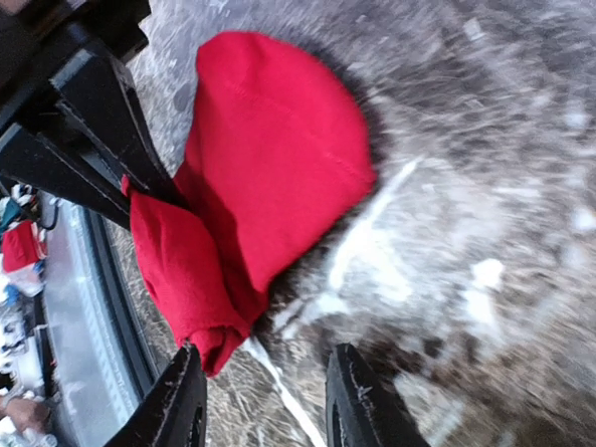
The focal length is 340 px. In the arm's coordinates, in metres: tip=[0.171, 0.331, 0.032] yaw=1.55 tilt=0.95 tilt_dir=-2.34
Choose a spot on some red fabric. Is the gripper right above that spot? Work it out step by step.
Red fabric: at (277, 165)
Spot straight below the gripper: (329, 341)
Gap right in the picture: about -0.012 m
Gap up in the picture: about 0.052 m
Picture right, in the arm's axes = (cos(yaw), sin(yaw)) = (cos(1.55), sin(1.55)) = (0.021, 1.000)
Picture up, in the arm's axes = (-sin(yaw), cos(yaw)) = (-1.000, 0.021)
Move = gap right * picture right + gap up * picture up = -0.012 * (0.021, 1.000) + 0.052 * (-1.000, 0.021) = (-0.052, -0.011) m
Target = tip + move = (0.171, 0.331) + (-0.052, -0.011) = (0.119, 0.320) m
Length of the move = sqrt((-0.052)^2 + (-0.011)^2) = 0.053 m
Lined up (within 0.02 m)? 0.053 >= 0.02, so no
